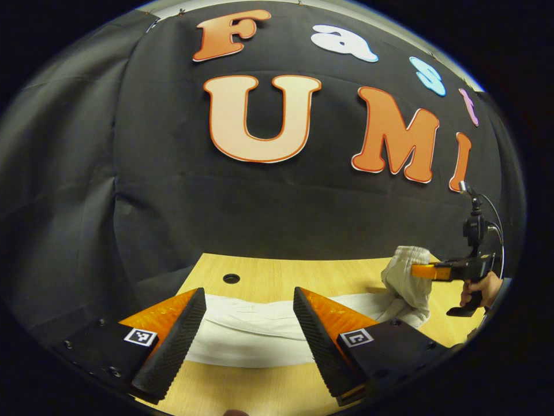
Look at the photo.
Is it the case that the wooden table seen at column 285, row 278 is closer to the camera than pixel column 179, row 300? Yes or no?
no

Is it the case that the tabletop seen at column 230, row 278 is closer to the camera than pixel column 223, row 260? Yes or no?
yes

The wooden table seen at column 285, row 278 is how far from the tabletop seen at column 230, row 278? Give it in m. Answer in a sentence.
The direct distance between the tabletop seen at column 230, row 278 and the wooden table seen at column 285, row 278 works out to 0.184 metres.

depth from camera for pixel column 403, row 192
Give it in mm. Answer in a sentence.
The distance from the camera to pixel column 403, row 192 is 558 millimetres.

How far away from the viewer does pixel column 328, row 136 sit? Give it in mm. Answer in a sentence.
Pixel column 328, row 136 is at a depth of 486 millimetres.

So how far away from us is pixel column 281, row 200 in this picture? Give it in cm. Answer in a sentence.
Pixel column 281, row 200 lies at roughly 57.7 centimetres from the camera.

